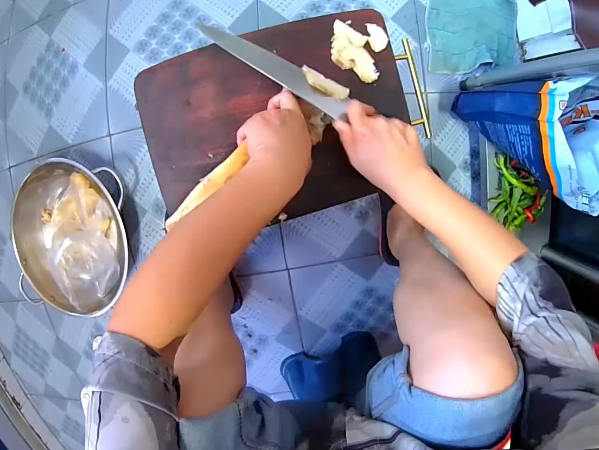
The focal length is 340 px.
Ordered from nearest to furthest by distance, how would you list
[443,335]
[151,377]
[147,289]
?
1. [151,377]
2. [147,289]
3. [443,335]

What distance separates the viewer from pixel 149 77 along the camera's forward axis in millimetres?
388

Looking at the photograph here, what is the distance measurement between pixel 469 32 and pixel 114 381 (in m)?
0.787

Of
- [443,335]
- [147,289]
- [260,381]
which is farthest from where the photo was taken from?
[260,381]

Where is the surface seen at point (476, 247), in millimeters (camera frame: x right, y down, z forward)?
(177, 24, 302)

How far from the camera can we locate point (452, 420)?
0.668ft

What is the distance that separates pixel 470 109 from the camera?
467mm

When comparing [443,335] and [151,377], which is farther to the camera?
[443,335]

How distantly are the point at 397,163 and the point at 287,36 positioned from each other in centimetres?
22.3

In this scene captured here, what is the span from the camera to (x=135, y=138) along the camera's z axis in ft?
1.827

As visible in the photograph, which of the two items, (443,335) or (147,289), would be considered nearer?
(147,289)

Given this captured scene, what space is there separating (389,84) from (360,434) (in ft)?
1.365

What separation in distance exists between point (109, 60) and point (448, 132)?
696mm

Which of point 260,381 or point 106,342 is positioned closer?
point 106,342

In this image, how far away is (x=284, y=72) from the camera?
392 mm

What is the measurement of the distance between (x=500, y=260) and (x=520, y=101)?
267 mm

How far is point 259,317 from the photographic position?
26.22 inches

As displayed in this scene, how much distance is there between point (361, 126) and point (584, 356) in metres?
0.333

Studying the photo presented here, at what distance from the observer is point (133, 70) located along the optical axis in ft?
1.715

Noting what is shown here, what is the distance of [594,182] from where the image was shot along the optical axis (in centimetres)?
33.5

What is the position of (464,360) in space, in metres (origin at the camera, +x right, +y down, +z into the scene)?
(0.124, 0.108, 0.223)

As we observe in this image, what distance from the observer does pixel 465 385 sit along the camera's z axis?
0.207 m

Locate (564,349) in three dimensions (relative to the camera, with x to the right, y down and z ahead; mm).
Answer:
(214, 108, 198)
